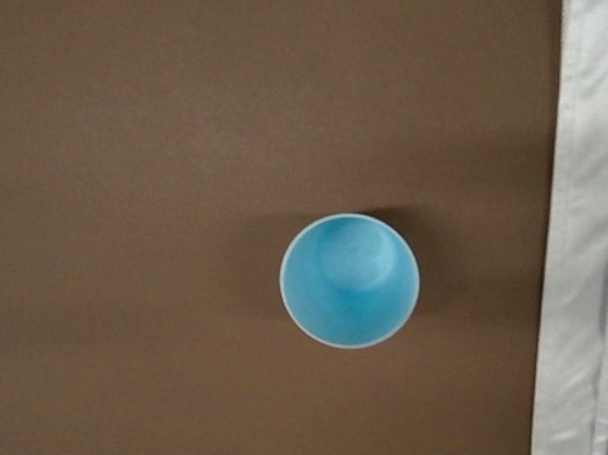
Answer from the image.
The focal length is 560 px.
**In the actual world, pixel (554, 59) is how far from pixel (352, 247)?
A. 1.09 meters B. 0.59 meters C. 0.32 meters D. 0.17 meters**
D

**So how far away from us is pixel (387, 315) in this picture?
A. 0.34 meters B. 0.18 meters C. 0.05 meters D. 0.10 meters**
A

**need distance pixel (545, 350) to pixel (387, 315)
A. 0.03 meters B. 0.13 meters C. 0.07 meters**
B

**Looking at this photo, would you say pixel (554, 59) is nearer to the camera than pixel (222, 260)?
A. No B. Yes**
B

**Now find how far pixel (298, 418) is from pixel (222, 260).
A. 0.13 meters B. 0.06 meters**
A

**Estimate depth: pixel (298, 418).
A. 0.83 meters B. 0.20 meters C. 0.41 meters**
C

